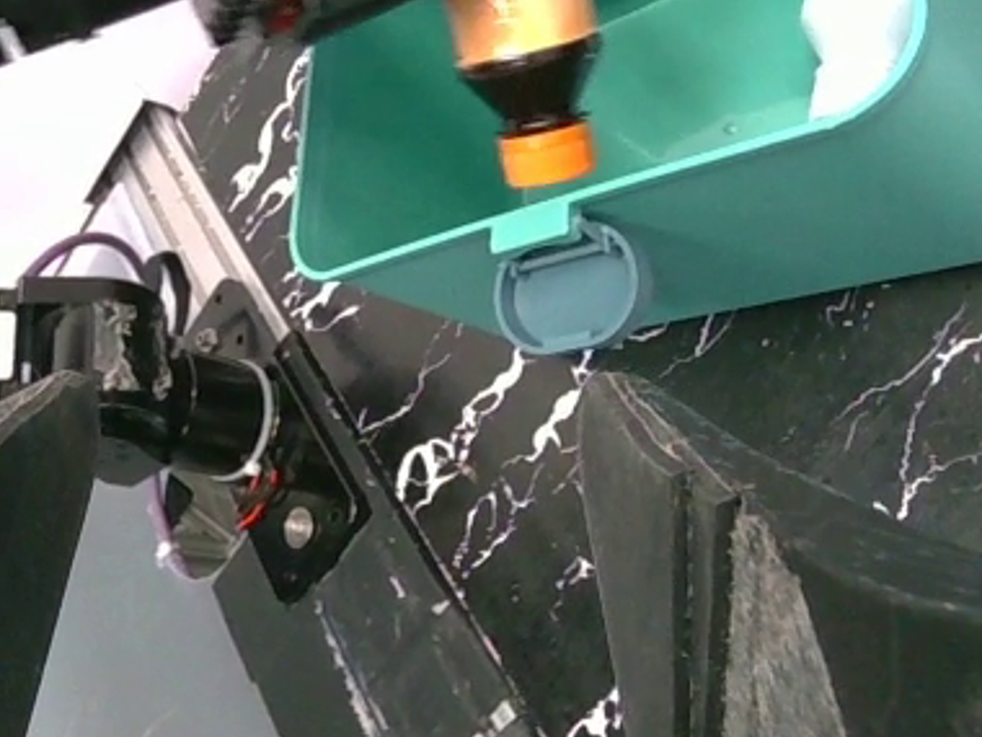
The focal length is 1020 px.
distance camera the white bottle at (859, 6)
Report lengths in cm. Number only. -> 31.5
Does the orange cap at (554, 156) lie on the left-hand or right-hand side of the gripper? -> right
How far forward of the tool tip is the orange cap at (554, 156), along the tool axis? Report lengths in cm. Number only. -> 14.1
How far must the arm move sideways so the gripper is aligned with the white bottle at (859, 6)? Report lengths in cm. -> 15.7 to the right
